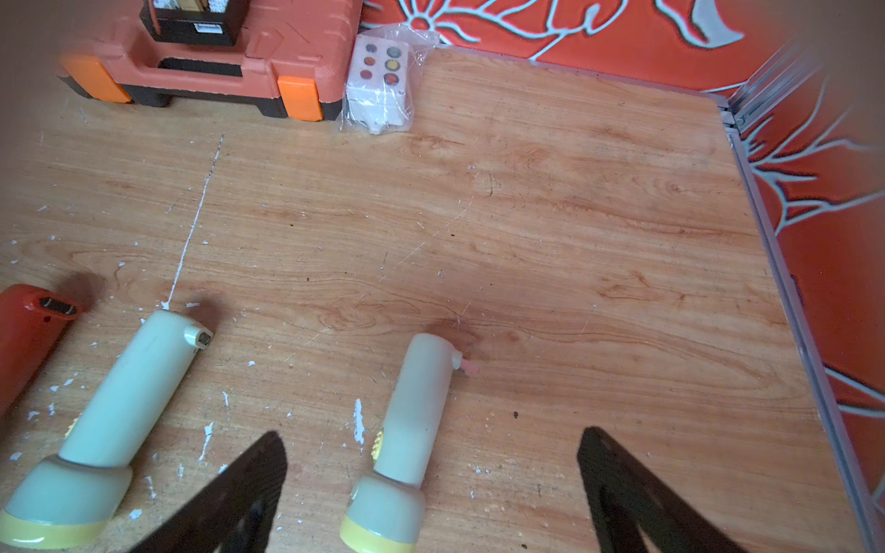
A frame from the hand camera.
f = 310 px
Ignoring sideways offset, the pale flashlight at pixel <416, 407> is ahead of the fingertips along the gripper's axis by 8.2cm.
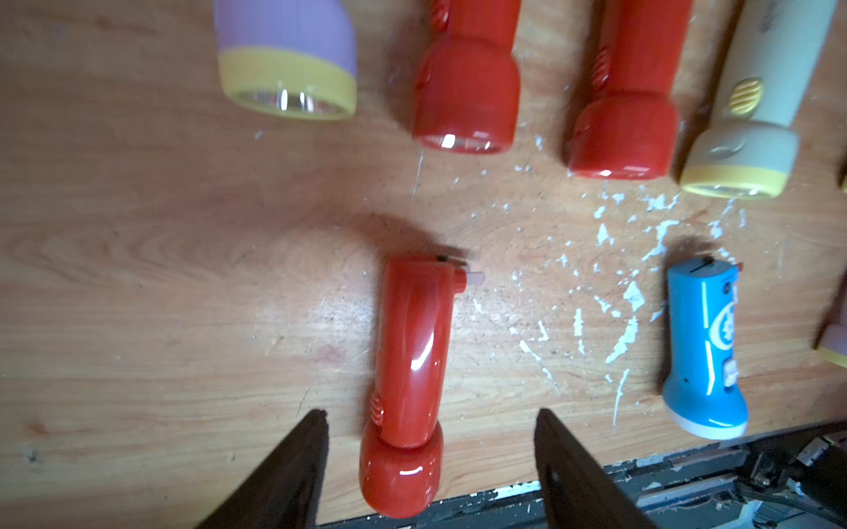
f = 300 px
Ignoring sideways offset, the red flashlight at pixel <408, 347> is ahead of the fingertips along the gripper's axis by 4.2cm.
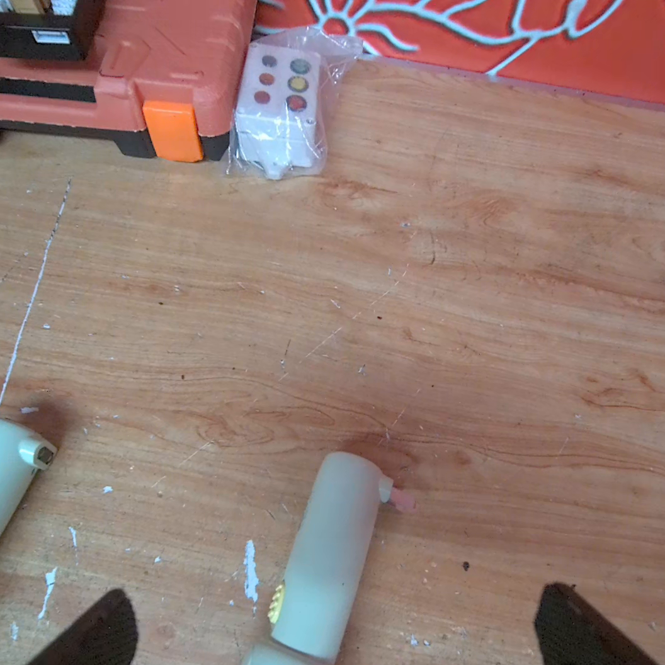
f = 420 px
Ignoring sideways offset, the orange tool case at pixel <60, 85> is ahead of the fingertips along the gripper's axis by 29.4cm.
